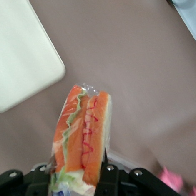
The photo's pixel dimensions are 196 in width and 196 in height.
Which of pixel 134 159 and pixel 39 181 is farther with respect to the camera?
pixel 134 159

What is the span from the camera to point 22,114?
1.625 feet

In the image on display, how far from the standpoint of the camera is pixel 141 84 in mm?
491

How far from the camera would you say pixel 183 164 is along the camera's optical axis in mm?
499

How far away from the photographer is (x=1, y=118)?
0.496m

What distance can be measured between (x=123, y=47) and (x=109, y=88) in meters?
0.130

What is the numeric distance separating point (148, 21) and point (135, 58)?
0.116 meters

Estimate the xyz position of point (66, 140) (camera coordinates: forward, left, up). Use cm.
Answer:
(13.7, 2.7, -3.6)

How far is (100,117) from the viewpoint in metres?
0.152

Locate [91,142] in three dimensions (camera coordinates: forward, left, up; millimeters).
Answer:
(132, 5, -36)

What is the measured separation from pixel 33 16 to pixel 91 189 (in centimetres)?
52.3

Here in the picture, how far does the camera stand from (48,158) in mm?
500

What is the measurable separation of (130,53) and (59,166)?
1.416 feet

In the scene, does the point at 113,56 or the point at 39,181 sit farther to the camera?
the point at 113,56

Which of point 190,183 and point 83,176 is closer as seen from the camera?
point 83,176

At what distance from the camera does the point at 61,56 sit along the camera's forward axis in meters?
0.488

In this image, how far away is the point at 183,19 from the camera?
483 millimetres
